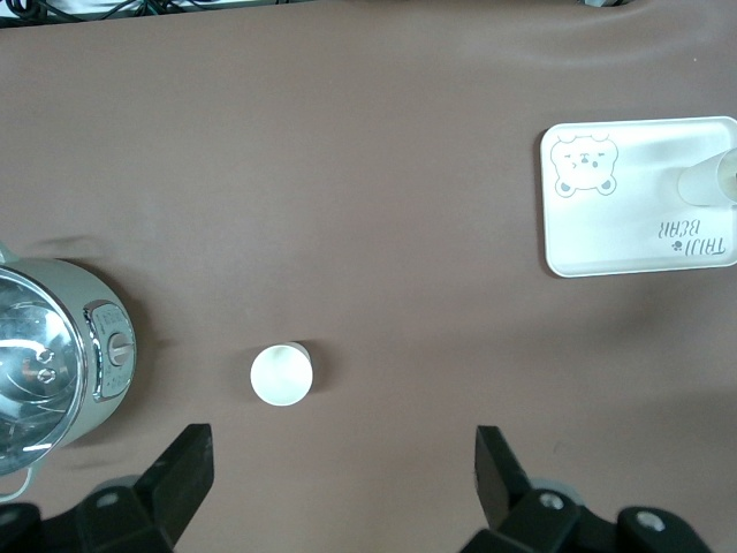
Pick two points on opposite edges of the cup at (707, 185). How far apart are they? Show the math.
Actual size ≈ 6.3 cm
Edge pixels: (707, 159), (707, 205)
Size in pixels = 205 - 159 = 46 px
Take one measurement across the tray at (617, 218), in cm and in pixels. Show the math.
Actual size ≈ 22.1 cm
Edge pixels: (637, 121), (644, 271)
Size in pixels = √((644 - 637)² + (271 - 121)²) = 150 px
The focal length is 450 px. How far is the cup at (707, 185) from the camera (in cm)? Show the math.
Depth = focal length × actual size / size in pixels = 450 × 6.3 / 46 = 61.6 cm
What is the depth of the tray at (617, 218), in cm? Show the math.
Depth = focal length × actual size / size in pixels = 450 × 22.1 / 150 = 66.3 cm
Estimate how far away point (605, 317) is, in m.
0.662
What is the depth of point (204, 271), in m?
0.629
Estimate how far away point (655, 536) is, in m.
0.092
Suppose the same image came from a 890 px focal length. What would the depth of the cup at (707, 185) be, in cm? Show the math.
Depth = focal length × actual size / size in pixels = 890 × 6.3 / 46 = 121.9 cm
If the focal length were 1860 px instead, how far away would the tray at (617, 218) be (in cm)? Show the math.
Depth = focal length × actual size / size in pixels = 1860 × 22.1 / 150 = 274.0 cm
